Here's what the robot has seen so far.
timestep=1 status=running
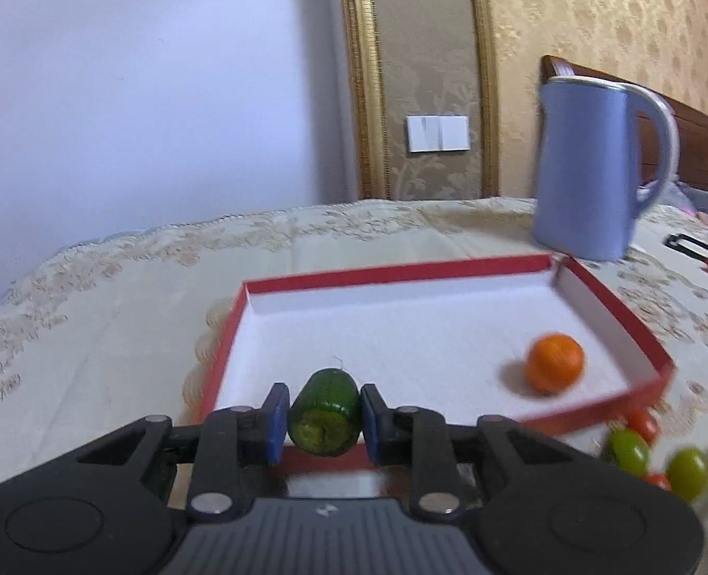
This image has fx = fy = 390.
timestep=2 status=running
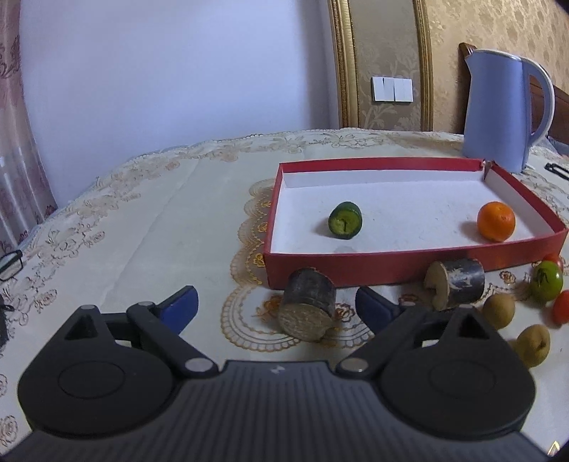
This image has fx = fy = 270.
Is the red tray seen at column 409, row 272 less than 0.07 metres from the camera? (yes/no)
no
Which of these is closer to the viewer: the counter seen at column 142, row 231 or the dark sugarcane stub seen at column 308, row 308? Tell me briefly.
I'd say the dark sugarcane stub.
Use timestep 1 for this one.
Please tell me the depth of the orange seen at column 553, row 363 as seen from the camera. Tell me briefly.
Depth: 0.23 metres.
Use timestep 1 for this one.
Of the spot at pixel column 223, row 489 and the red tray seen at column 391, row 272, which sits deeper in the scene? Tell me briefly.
The farther one is the red tray seen at column 391, row 272.
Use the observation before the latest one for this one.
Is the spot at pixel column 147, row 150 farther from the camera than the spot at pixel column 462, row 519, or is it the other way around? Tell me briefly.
It's the spot at pixel column 147, row 150.
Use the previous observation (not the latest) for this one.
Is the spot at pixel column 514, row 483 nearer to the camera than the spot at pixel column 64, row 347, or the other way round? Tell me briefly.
The spot at pixel column 514, row 483, I think.
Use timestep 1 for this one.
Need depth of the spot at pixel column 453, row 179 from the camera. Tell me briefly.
Maybe 0.96 metres.
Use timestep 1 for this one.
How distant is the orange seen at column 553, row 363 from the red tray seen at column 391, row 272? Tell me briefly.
0.17 metres
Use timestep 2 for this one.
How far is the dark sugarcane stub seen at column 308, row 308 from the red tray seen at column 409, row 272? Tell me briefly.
The distance is about 0.08 metres.
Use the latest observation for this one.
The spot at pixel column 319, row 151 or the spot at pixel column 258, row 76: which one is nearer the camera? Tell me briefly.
The spot at pixel column 319, row 151 is closer to the camera.
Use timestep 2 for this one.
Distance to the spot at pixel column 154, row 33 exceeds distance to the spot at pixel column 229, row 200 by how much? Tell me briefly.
The spot at pixel column 154, row 33 is farther by 0.33 metres.
